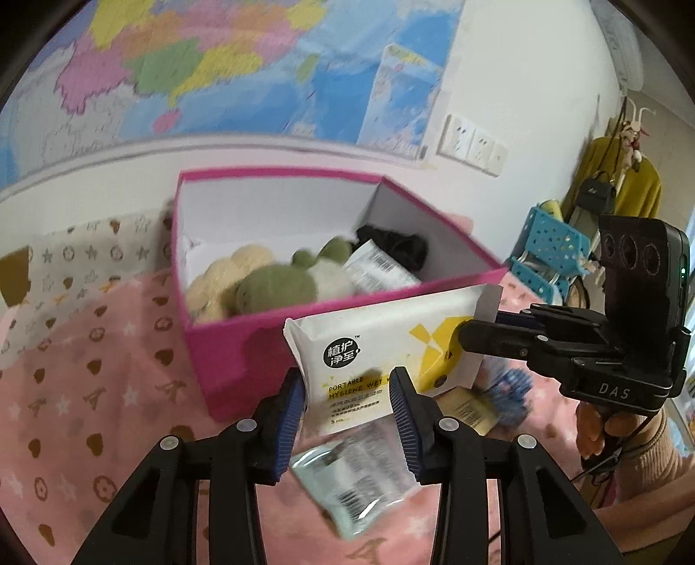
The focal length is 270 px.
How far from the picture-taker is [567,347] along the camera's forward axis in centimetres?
10.5

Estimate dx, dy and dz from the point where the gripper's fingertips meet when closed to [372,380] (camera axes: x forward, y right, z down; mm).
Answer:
(1, 13, 3)

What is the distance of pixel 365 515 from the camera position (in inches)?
5.24

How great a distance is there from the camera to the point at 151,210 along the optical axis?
0.845 feet

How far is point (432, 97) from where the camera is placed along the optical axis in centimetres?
34.1

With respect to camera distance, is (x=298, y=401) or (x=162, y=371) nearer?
(x=298, y=401)

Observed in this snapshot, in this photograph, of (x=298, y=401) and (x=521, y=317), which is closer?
(x=298, y=401)

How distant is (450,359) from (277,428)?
0.386 ft

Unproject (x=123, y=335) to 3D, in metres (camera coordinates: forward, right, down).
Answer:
(0.188, -0.215, 0.028)

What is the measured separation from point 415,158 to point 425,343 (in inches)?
16.17

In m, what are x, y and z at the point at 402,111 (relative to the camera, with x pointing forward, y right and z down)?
(0.345, 0.088, -0.314)

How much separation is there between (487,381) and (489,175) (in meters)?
0.560

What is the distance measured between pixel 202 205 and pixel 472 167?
0.537 m

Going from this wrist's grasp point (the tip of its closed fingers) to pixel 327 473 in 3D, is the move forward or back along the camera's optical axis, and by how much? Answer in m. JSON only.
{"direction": "forward", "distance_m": 0.022}

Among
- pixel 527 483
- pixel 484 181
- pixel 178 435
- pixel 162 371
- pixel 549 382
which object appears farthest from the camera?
pixel 484 181

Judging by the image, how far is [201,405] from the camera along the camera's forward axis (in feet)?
0.563

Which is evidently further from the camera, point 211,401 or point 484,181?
point 484,181

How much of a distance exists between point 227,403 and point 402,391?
117 mm

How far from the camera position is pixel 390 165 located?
41.0cm

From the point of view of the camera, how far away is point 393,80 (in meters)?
0.297

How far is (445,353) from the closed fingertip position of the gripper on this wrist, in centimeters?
6.2

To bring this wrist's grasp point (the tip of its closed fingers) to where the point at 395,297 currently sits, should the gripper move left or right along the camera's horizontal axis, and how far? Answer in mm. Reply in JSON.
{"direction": "right", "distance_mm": 29}

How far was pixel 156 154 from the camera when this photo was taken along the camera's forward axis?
225mm

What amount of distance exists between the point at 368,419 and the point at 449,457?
3.32 inches

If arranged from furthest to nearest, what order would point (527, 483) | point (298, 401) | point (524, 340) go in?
point (524, 340), point (298, 401), point (527, 483)

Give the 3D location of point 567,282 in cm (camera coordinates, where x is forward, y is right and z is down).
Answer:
(88.4, 96.5, -10.2)

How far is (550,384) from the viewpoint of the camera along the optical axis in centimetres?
27.5
